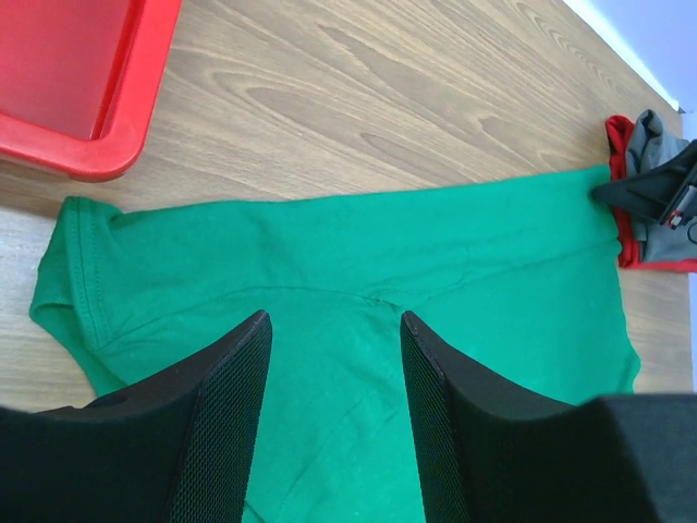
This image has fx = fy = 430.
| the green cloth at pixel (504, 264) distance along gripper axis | 19 cm |
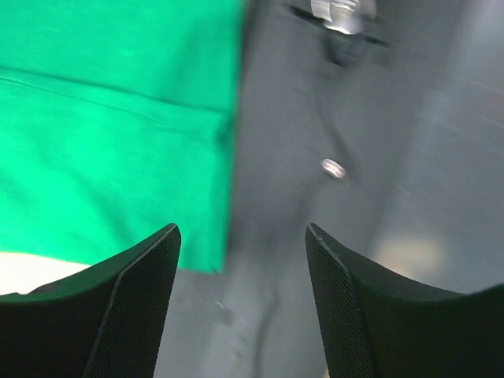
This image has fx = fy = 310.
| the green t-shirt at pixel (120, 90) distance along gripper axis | 8 cm |
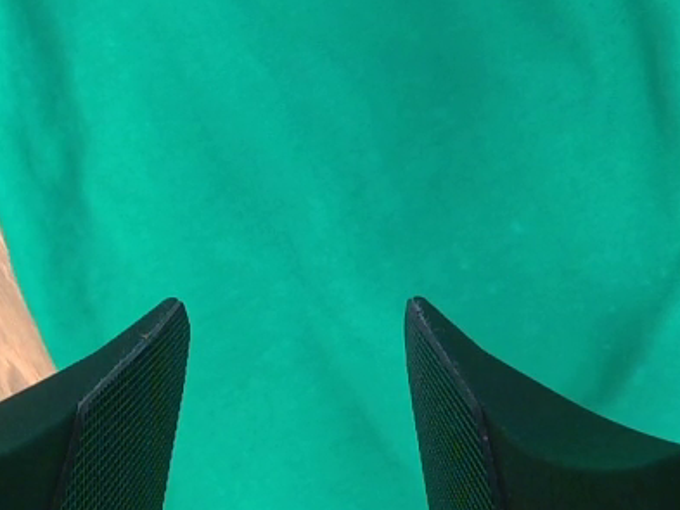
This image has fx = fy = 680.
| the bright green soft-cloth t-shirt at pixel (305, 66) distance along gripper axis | 11 cm |
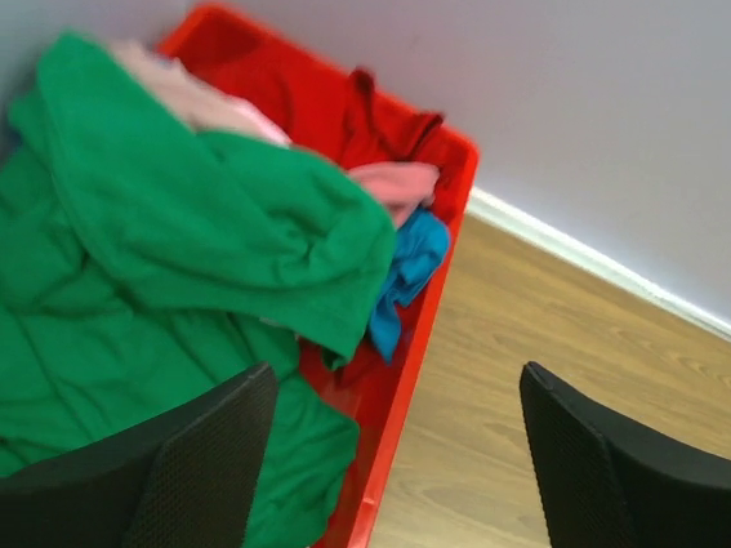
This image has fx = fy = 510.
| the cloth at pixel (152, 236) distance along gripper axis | 11 cm |
